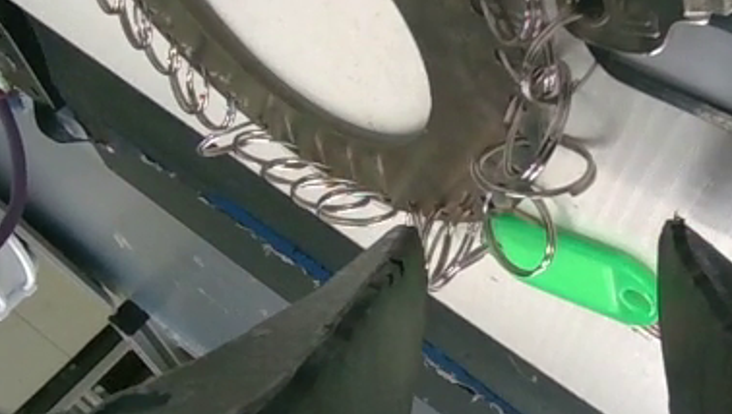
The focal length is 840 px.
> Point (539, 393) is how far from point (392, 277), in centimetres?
18.7 centimetres.
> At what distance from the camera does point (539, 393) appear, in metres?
0.287 metres.
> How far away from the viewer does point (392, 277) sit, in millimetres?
117 millimetres.
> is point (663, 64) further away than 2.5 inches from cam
Yes.
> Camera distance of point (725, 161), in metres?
0.132 metres.
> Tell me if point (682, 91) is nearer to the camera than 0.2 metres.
Yes.
